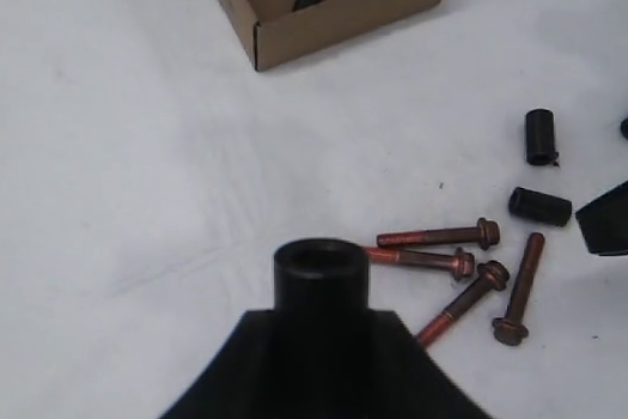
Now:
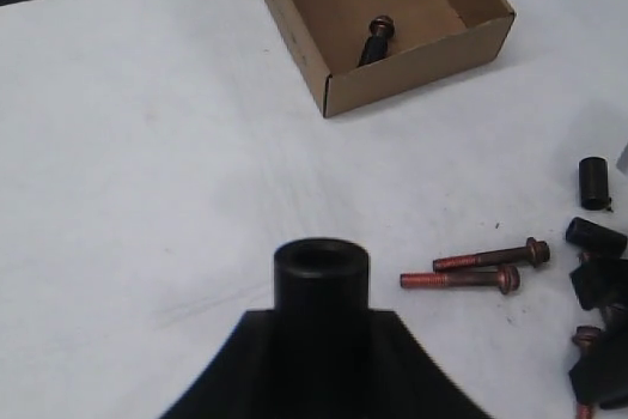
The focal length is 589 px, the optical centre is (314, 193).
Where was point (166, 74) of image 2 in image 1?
[74, 23]
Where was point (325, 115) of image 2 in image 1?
[258, 68]
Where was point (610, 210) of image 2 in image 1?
[557, 165]
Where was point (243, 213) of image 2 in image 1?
[168, 181]
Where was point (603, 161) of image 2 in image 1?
[550, 113]
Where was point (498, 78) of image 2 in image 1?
[442, 24]
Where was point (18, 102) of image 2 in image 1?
out of view
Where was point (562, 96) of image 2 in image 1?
[509, 43]
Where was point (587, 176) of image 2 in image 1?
[534, 130]
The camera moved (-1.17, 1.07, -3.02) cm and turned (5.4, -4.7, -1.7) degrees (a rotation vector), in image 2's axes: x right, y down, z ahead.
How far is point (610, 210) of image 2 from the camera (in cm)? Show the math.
In image 1: (557, 165)
Lens distortion: small
With the camera's turn undone = (557, 165) rotated by (-5.4, 4.7, 1.7) degrees = (616, 229)
Parallax in y = 229 - 210 = 19 px
Pixels from centre = 229 - 193 = 36 px
Depth = (focal length * move down - pixels from centre * move ahead) / parallax = (589 * 1.07 - 36 * (-3.02)) / 19 = (630.23 - (-108.72)) / 19 = 738.95 / 19 = 38.9 cm
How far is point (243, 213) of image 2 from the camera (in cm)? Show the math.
In image 1: (168, 181)
Lens distortion: small
With the camera's turn undone = (168, 181) rotated by (-5.4, 4.7, 1.7) degrees = (218, 233)
Parallax in x = 218 - 243 = -25 px
Pixels from centre = 218 - 314 = -96 px
Depth = (focal length * move right - pixels from centre * move ahead) / parallax = (589 * (-1.17) - (-96) * (-3.02)) / (-25) = (-689.13 - 289.92) / (-25) = -979.05 / (-25) = 39.2 cm
